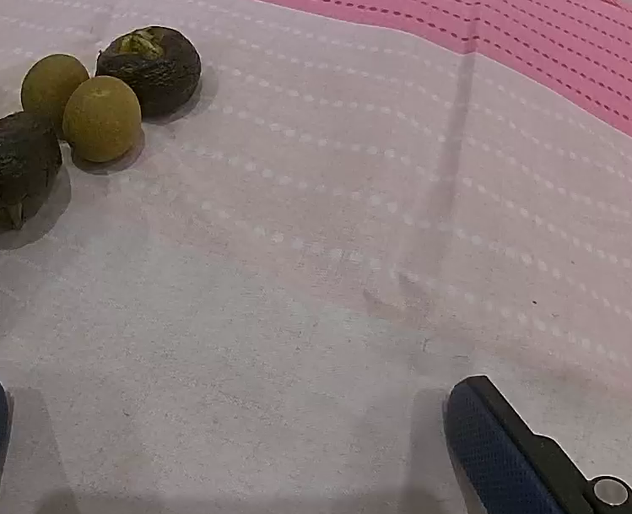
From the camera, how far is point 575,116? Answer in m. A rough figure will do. 0.19 metres
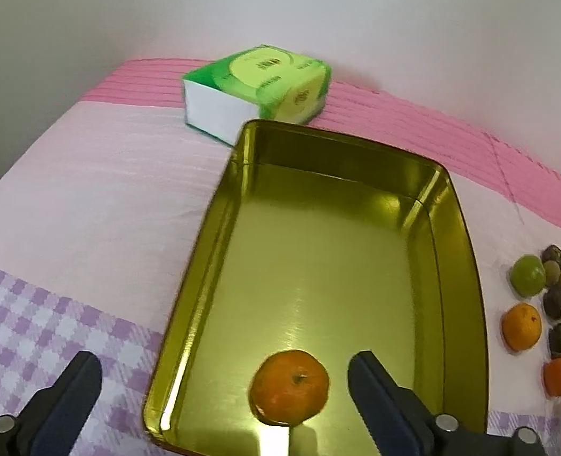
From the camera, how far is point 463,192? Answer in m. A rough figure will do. 0.32 metres
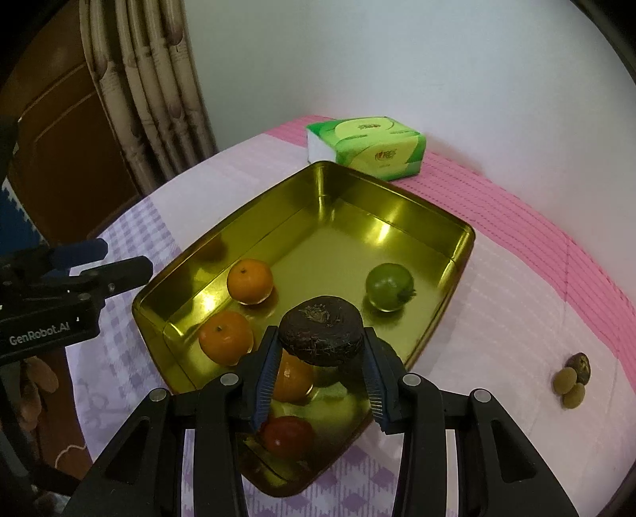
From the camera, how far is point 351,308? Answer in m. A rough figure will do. 0.11 metres
